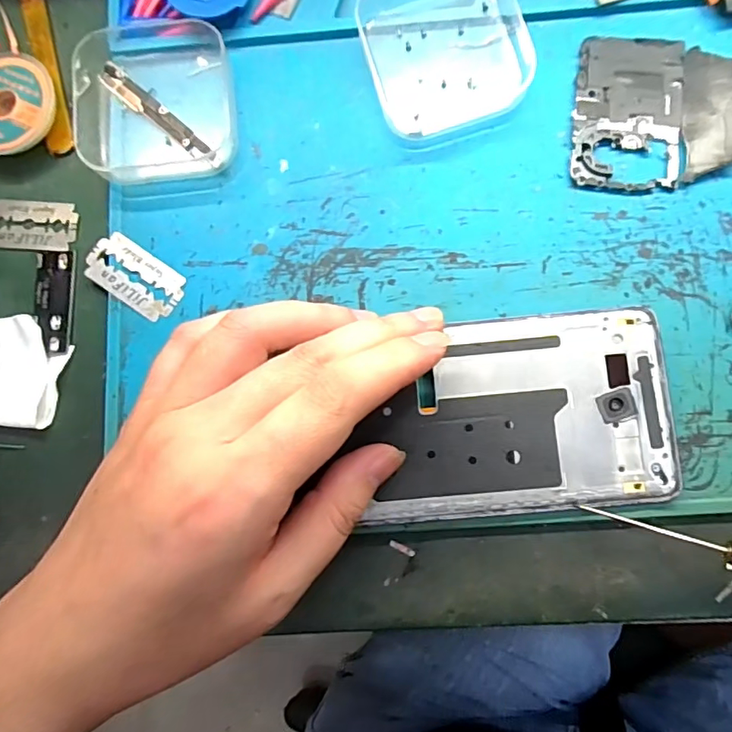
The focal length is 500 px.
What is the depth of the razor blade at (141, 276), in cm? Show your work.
Edges: (91, 248), (176, 306)
True span ≈ 4.2 cm
Apparent span = √((176 − 91)² + (306 − 248)²) = 103 px
Distance = focal length × true span ÷ apparent span = 500 × 4.2 ÷ 103 = 20.4 cm
